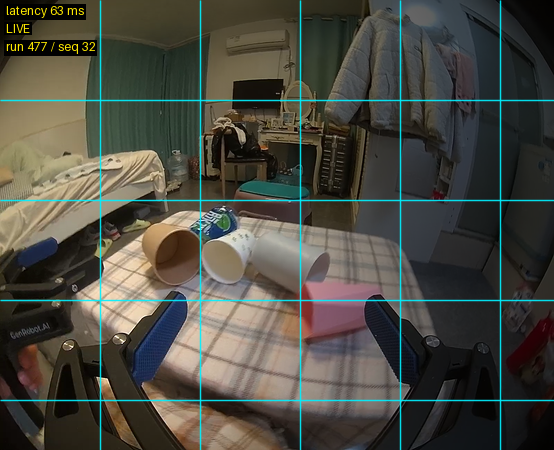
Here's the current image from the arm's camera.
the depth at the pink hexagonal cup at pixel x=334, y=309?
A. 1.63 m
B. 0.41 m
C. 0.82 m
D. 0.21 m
D.
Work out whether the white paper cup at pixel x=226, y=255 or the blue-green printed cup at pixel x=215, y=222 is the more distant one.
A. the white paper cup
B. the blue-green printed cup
B.
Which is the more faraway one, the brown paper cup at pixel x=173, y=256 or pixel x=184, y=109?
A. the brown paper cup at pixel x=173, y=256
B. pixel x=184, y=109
B.
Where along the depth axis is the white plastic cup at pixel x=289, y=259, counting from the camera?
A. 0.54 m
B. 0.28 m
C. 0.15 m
B.
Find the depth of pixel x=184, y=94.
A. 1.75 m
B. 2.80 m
B.
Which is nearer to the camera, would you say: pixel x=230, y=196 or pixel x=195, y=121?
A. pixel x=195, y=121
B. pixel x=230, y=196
B.
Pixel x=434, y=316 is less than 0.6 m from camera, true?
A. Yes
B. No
B.
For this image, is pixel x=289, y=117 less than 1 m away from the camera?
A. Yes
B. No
B.
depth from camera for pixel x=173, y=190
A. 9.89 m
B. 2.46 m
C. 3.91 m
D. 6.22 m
B.
